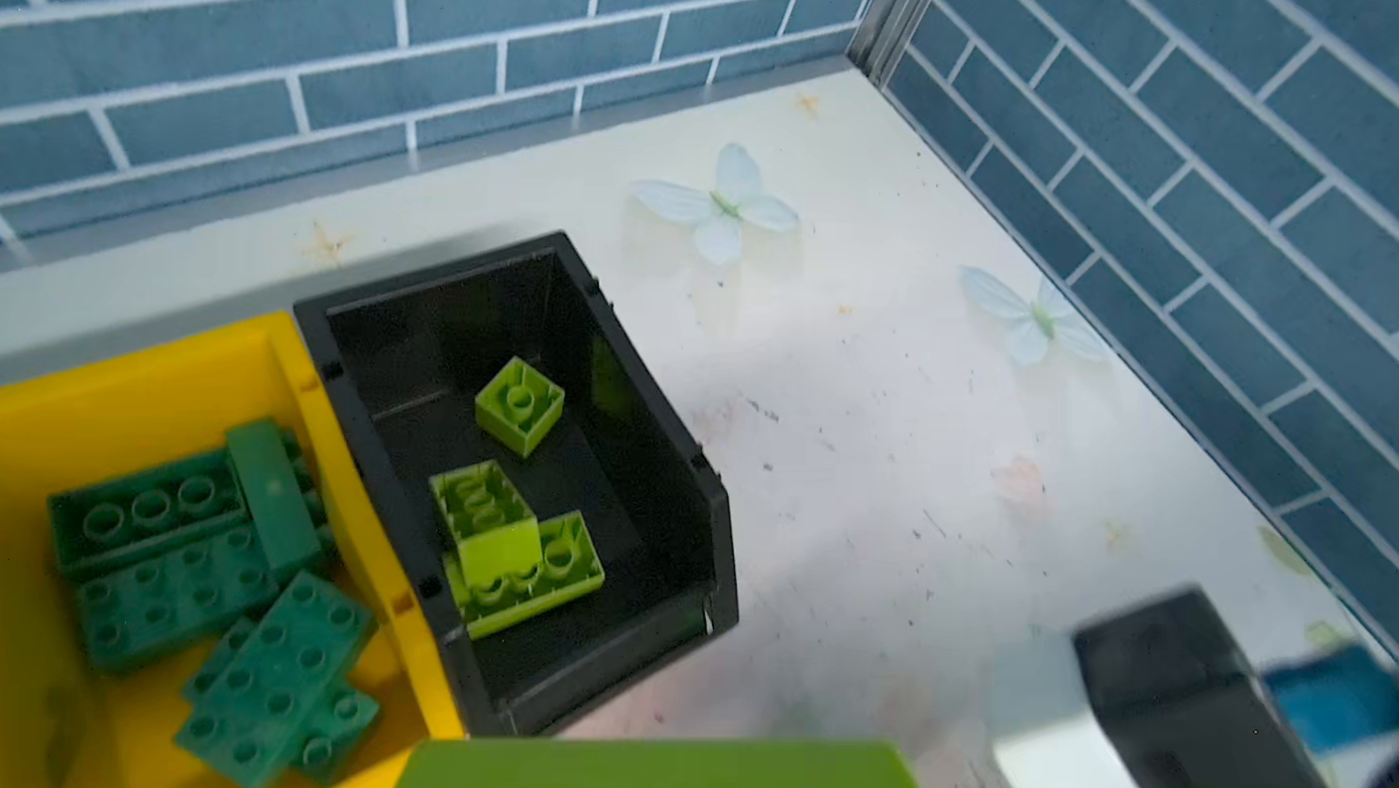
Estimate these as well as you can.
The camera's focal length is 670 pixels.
Suppose the arm on whichever side of the frame is closer handles the black container at <409, 340>. Is that the right-side arm? no
To get the black container at <409, 340> out of the picture by the longest sideways route, do I slide it left or right? right
